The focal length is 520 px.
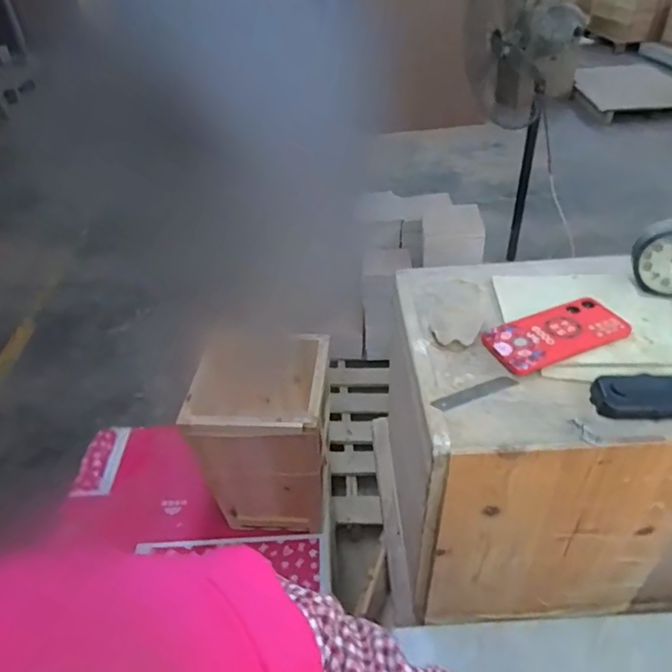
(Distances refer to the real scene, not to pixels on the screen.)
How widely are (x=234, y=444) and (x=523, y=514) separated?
0.542 metres

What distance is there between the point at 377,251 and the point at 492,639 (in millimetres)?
1340

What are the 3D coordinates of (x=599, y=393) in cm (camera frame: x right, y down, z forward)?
(27.8, 6.0, 55.1)

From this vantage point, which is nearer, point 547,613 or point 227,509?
point 547,613

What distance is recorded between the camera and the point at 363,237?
1840mm

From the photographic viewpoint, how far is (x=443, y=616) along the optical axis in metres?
0.727

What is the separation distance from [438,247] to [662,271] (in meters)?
1.013

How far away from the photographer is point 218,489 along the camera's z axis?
3.467ft

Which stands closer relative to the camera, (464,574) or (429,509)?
(429,509)

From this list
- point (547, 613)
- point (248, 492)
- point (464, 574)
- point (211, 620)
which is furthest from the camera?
point (248, 492)

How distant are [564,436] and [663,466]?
0.104 m

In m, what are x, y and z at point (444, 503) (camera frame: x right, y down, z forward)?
(0.117, 0.180, 0.560)

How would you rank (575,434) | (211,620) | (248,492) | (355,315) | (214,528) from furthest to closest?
1. (355,315)
2. (214,528)
3. (248,492)
4. (575,434)
5. (211,620)

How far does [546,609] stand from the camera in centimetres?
73.6

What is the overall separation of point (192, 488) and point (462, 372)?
891 millimetres

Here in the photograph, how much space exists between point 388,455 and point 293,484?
20.5 cm

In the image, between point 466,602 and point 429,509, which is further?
point 466,602

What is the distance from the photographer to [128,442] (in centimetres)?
135.9

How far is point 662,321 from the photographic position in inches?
25.25

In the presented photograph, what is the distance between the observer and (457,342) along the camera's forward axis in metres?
0.634

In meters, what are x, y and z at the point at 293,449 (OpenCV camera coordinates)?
(-0.076, 0.205, 0.944)

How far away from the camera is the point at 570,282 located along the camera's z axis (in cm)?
73.4

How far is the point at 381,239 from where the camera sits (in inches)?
71.69
